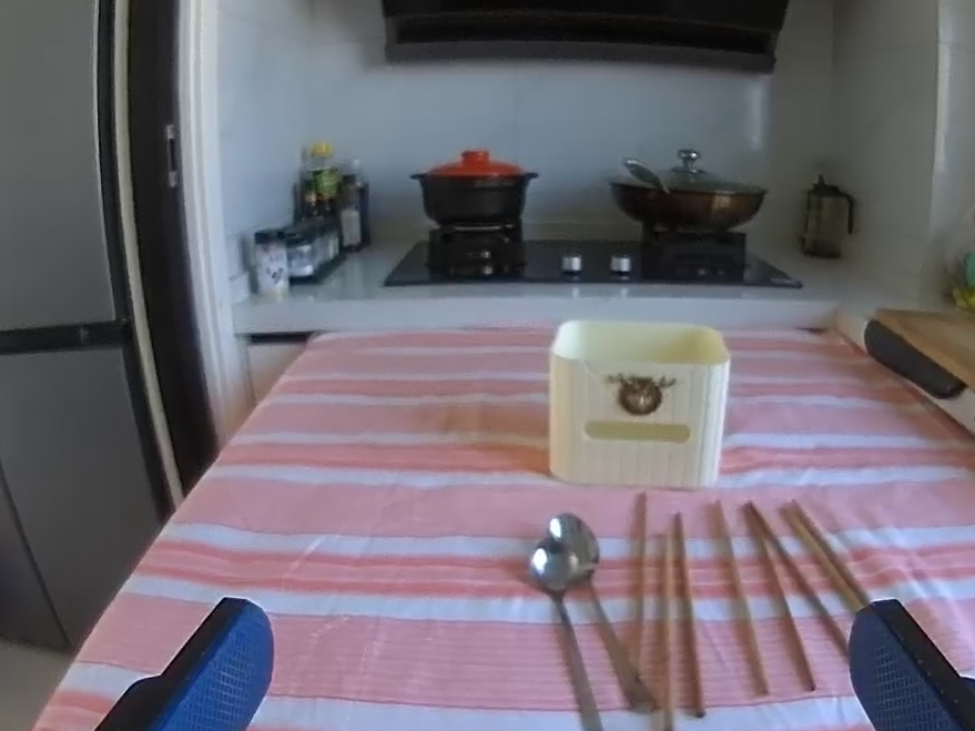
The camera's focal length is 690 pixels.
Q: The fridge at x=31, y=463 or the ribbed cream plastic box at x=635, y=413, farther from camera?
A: fridge
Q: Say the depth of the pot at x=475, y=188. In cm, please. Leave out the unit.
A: 122.4
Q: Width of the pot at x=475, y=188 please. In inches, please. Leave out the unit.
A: 7.9
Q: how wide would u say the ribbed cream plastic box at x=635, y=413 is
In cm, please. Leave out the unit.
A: 15.7
